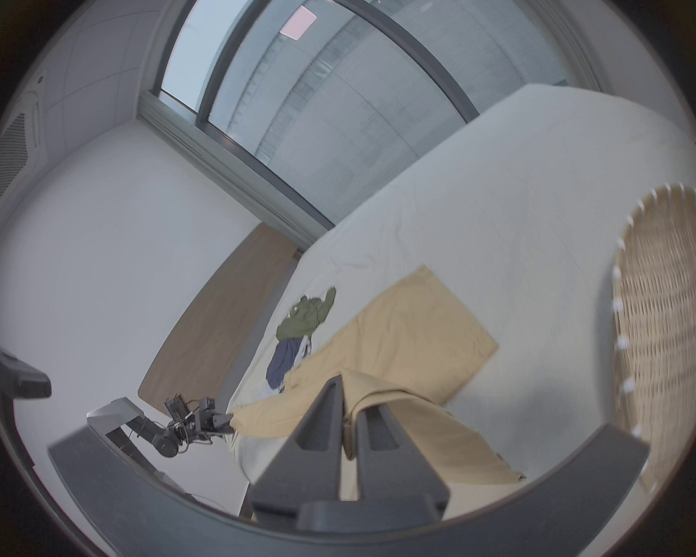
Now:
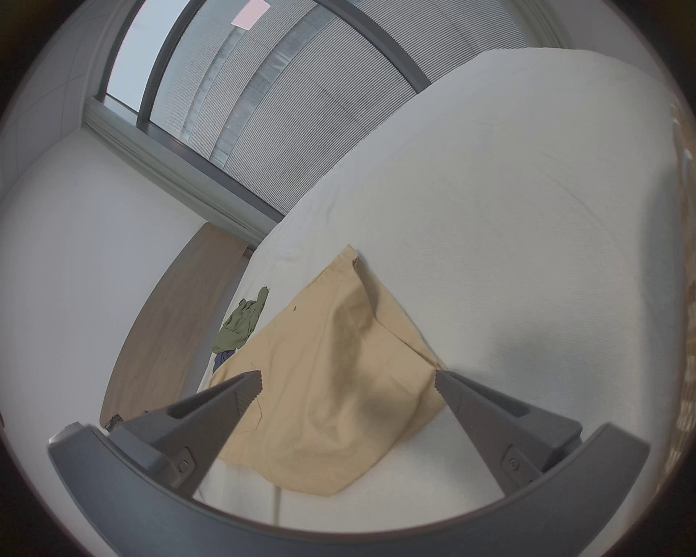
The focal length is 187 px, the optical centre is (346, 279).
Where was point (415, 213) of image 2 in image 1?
[473, 248]
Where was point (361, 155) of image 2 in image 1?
[418, 181]
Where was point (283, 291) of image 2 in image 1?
[357, 293]
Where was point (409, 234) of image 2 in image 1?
[470, 262]
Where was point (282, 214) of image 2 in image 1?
[331, 222]
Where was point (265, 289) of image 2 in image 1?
[334, 289]
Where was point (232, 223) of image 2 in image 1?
[284, 225]
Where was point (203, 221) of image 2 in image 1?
[258, 221]
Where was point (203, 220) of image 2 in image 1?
[258, 220]
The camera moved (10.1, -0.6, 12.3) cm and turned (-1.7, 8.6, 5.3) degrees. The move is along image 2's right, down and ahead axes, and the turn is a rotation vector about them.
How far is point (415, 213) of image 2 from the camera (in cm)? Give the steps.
In image 1: (473, 248)
Lens distortion: too large to triangulate
Depth by eye ≈ 22.0 cm
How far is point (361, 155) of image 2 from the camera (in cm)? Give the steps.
In image 1: (418, 181)
Lens distortion: too large to triangulate
Depth by eye ≈ 60.3 cm
